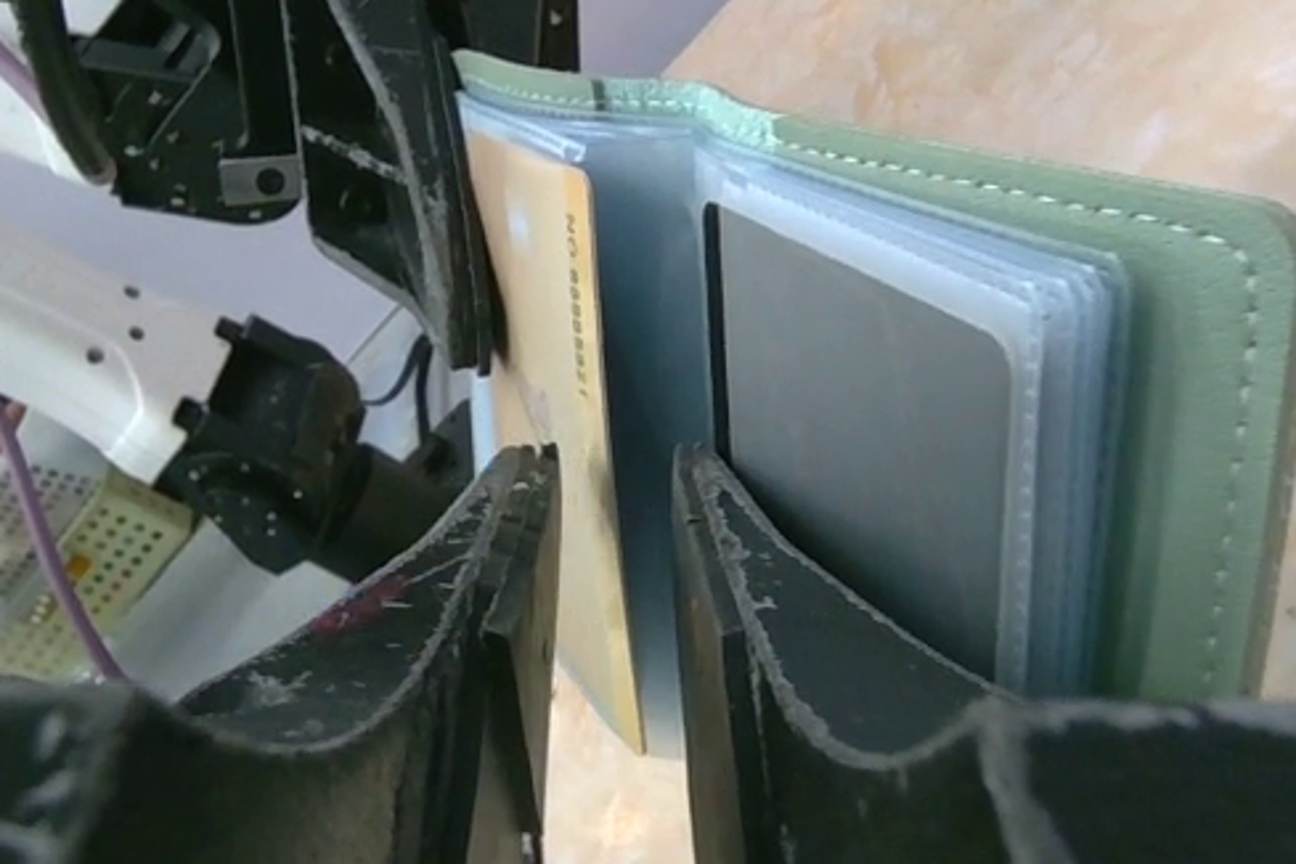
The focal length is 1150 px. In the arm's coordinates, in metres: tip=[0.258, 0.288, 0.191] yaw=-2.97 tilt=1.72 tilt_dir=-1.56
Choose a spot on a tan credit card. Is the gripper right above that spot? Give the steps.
Tan credit card: at (547, 303)
Spot straight below the gripper: (613, 470)
Gap right in the image ≈ 0.002 m
Gap up in the image ≈ 0.020 m
Image right, in the arm's axes = (cos(yaw), sin(yaw)) = (cos(-2.97), sin(-2.97)) = (-0.985, -0.171)
Image up, in the arm's axes = (-sin(yaw), cos(yaw)) = (0.171, -0.985)
Move = gap right × image right + gap up × image up = 0.002 × (-0.985, -0.171) + 0.020 × (0.171, -0.985) = (0.001, -0.020) m
New position = tip + move = (0.258, 0.288) + (0.001, -0.020) = (0.259, 0.268) m
Distance to move = √(0.001² + (-0.020)²) = 0.02002 m
Lined up (within 0.02 m)? 0.02002 ≥ 0.02, so no
